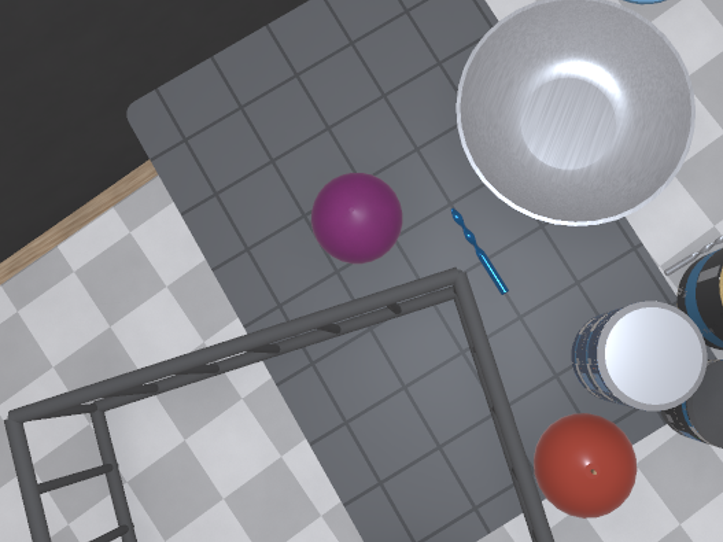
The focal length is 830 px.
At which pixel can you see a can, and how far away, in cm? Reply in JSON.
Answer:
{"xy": [641, 356], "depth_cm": 49.1}

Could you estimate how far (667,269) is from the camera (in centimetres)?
61.0

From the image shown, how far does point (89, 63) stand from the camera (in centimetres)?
104.1

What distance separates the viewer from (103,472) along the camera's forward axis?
2.026ft

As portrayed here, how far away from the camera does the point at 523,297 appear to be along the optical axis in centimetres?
62.4

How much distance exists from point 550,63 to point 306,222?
226mm

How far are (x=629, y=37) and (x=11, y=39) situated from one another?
2.144 feet

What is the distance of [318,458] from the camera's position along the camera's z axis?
62.8 cm

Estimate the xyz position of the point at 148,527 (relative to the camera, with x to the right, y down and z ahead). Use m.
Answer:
(-0.156, 0.189, 0.636)

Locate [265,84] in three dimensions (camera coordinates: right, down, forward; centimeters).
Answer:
(-7.6, -14.8, 66.4)

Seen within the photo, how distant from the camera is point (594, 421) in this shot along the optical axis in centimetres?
56.1

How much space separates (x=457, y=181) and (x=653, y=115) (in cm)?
15.6

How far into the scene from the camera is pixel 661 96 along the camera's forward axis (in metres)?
0.607

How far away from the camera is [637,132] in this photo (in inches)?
24.39
